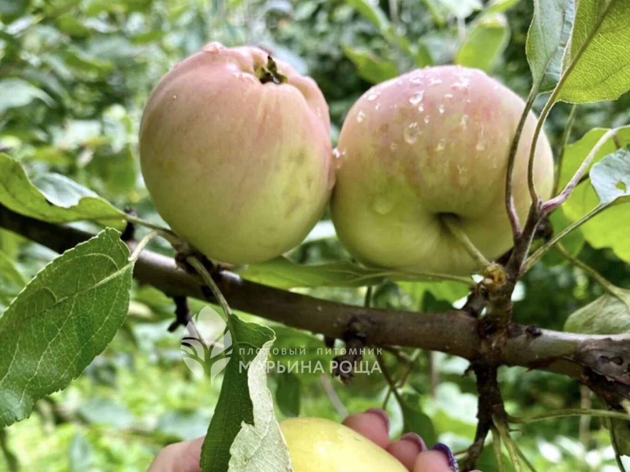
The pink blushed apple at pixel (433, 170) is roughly 7 cm across.
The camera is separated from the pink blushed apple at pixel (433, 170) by 30 cm.
